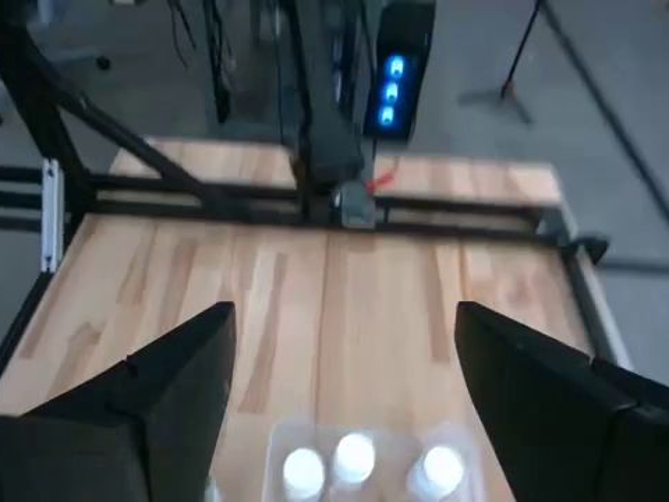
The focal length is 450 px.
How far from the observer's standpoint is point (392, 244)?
2.278ft

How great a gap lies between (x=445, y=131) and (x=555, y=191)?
1639 millimetres

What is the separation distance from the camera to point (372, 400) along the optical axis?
54.1cm

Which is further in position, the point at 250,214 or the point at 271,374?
the point at 250,214

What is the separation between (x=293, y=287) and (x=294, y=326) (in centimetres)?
6.1

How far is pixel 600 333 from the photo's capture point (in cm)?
61.5

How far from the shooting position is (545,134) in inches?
93.15

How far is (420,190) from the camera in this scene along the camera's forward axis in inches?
29.67

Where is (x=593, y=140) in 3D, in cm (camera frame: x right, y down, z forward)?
(132.3, -56.8, 236.6)

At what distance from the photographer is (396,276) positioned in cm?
65.9

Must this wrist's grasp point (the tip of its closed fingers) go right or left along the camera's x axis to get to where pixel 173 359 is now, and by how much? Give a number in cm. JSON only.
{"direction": "left", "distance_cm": 3.3}

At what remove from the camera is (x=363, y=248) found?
0.685 meters

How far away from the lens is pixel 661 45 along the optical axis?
3010mm

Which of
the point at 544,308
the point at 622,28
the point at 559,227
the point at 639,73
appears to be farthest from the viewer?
the point at 622,28

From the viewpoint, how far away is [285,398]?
1.756 ft

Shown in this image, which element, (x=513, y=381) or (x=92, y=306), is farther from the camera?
(x=92, y=306)

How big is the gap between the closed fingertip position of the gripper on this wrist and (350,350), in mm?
484

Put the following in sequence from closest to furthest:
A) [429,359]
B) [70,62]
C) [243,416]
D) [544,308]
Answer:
[243,416] → [429,359] → [544,308] → [70,62]

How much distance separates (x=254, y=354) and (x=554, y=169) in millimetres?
2074

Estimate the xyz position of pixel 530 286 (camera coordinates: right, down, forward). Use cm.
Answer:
(28.2, 5.1, 66.7)

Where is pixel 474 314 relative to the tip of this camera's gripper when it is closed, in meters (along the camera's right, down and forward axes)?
(0.024, -0.005, -0.011)

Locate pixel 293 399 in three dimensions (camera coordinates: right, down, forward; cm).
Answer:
(-4.9, 17.5, 53.5)

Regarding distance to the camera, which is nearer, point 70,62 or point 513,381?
point 513,381

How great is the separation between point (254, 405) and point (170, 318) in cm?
16.4

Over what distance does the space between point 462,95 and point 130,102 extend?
5.683 feet

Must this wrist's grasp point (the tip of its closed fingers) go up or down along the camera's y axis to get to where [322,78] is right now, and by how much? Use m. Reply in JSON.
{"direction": "up", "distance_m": 0.223}
